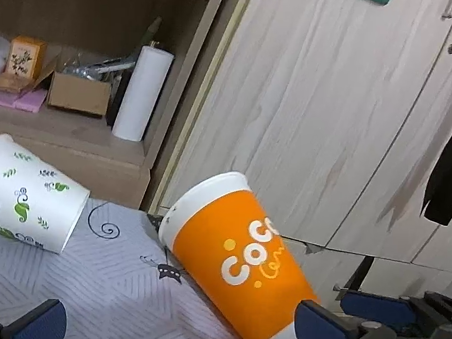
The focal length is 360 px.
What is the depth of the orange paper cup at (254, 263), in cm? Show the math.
Physical span ≈ 7.0 cm
Edges: (205, 293), (284, 245)
Apparent span = √((284 - 205)² + (293 - 245)²) = 92 px
Distance from the camera = focal length · physical span / apparent span = 360 · 7.0 / 92 = 27.4 cm
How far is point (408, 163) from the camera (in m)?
0.642
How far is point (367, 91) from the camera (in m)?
0.534
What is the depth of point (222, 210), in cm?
26.5
